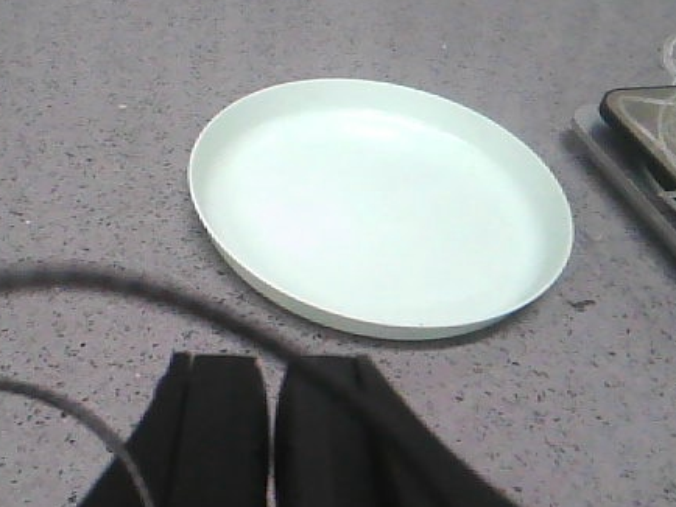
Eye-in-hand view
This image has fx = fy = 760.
Operator: Range to the spot at pixel (295,492)? [mm]
Robot: About 89 millimeters from the camera.
Operator: does the plate at (382,202) exceed 900 millimeters in distance from the camera
Robot: no
Operator: Tell me how much more distant the spot at pixel (158,192) is than the spot at pixel (193,431). [mm]
Robot: Something like 276 millimeters.
Operator: I want to know how far the spot at pixel (27,384) is from the camera. [mm]
Robot: 276 millimeters or so.
Operator: Is the spot at pixel (472,434) less than 200 millimeters from the camera?
Robot: no
Operator: The spot at pixel (292,6) vs the spot at pixel (86,467): is the first one nearer the camera?
Robot: no
